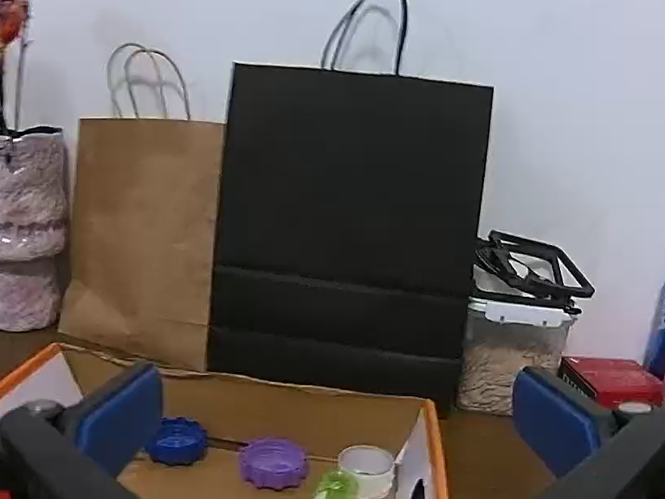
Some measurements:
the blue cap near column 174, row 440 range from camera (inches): 17.9
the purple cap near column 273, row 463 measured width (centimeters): 5.4
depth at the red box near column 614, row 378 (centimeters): 59.4
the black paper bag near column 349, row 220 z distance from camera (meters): 0.563
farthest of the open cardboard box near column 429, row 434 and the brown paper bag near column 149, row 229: brown paper bag
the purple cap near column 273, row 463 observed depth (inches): 17.4
